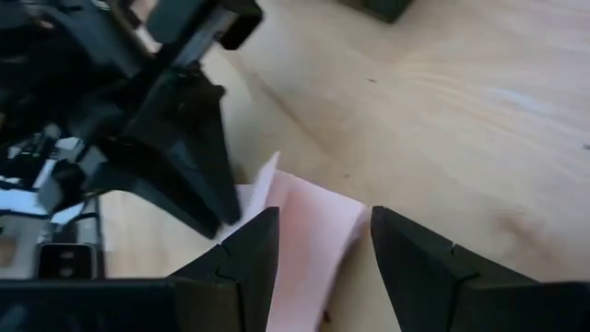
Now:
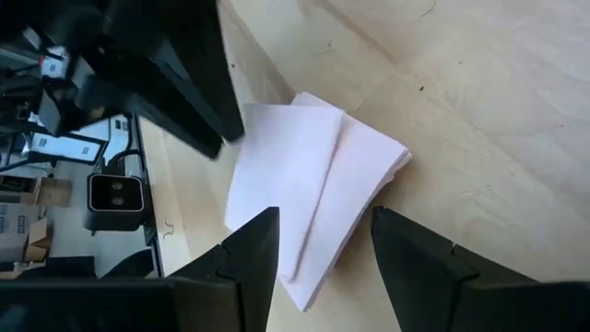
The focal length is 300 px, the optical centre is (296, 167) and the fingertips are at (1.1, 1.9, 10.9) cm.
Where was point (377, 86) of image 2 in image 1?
[313, 169]
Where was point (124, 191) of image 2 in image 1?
[75, 261]
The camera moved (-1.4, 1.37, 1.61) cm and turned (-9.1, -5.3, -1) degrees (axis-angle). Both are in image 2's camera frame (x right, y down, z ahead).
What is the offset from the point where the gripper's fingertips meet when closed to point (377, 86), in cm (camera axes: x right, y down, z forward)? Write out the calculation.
Match in image 1: (313, 169)
Lens distortion: small
With the camera's turn undone = (313, 169) rotated by (9.1, 5.3, 1) degrees = (342, 121)
Disparity in x = 342 - 377 = -35 px
Pixels from centre = 342 - 296 = 46 px
Depth = (focal length · move right - pixels from centre · move ahead) / disparity = (300 · (-1.4) - 46 · 1.61) / (-35) = (-420 - 74.06) / (-35) = -494.06 / (-35) = 14.1 cm
Right of the camera = (x - centre x) · depth / focal length = (377 - 296) · 14.1 / 300 = 3.8 cm
Down from the camera = (y - centre y) · depth / focal length = (86 - 167) · 14.1 / 300 = -3.8 cm
From the fingertips = (right, down, depth) - fingertips = (3.8, -3.8, 14.1) - (1.1, 1.9, 10.9) = (2.7, -5.7, 3.2) cm
Would closing now pinch that exact spot? no
